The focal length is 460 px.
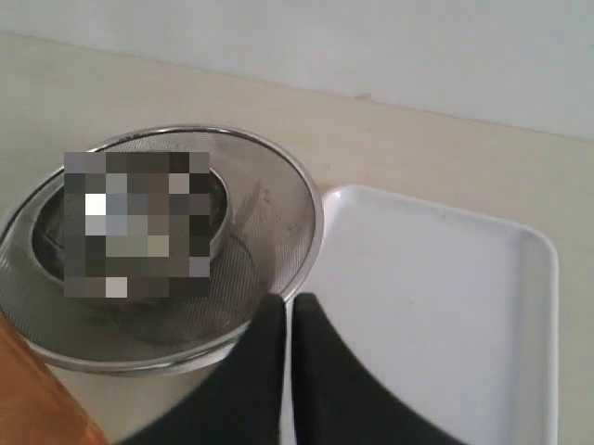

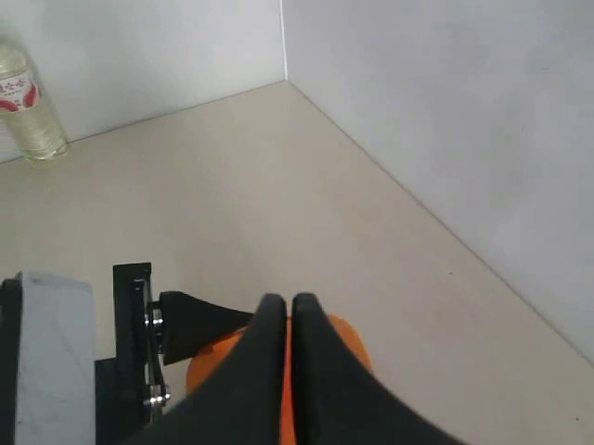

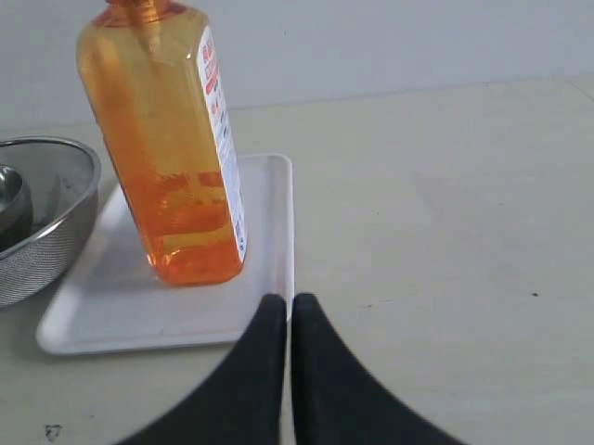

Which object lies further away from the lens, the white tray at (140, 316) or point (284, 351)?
the white tray at (140, 316)
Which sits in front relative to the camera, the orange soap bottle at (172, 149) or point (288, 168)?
the orange soap bottle at (172, 149)
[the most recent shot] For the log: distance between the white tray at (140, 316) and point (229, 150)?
146 millimetres
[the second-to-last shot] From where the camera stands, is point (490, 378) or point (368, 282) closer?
point (490, 378)
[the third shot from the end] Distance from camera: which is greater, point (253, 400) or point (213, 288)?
point (213, 288)
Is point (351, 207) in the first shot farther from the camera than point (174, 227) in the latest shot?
yes
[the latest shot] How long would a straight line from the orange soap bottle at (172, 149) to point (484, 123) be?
396 millimetres
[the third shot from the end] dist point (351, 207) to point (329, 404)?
349 millimetres
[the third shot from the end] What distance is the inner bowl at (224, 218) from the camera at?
315 millimetres
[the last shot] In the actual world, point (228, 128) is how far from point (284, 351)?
281 millimetres
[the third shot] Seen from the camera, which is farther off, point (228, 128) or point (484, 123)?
point (484, 123)
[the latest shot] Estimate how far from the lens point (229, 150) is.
354 millimetres
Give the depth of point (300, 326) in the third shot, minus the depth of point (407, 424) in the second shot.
33 millimetres
